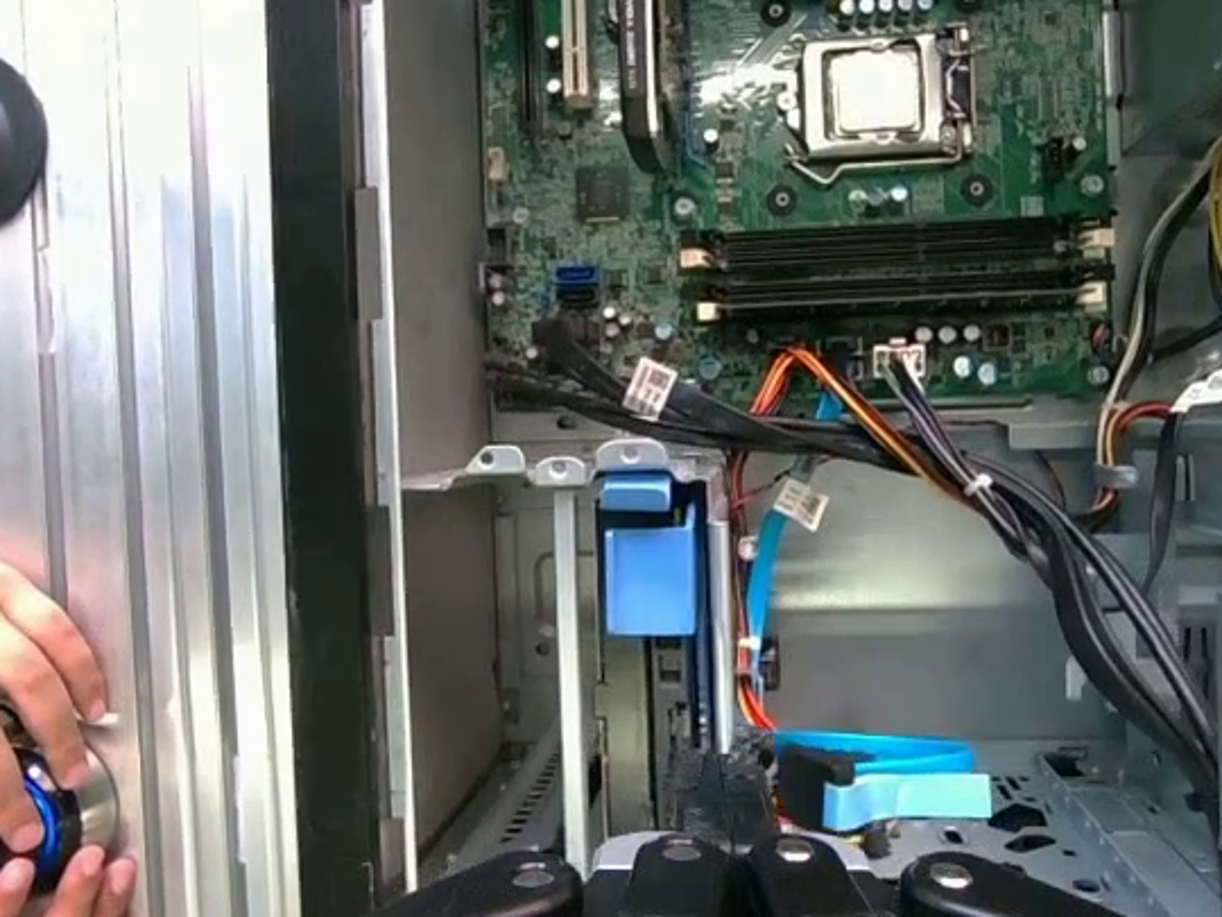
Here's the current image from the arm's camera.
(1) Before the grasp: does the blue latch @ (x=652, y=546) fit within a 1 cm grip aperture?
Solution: Nope.
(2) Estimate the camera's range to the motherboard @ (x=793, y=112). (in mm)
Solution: ~352 mm.
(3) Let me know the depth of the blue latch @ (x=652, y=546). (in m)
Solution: ~0.220 m.
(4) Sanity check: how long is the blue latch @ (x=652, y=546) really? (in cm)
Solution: ~4.0 cm.
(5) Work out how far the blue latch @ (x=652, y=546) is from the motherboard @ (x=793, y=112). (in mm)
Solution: ~211 mm.
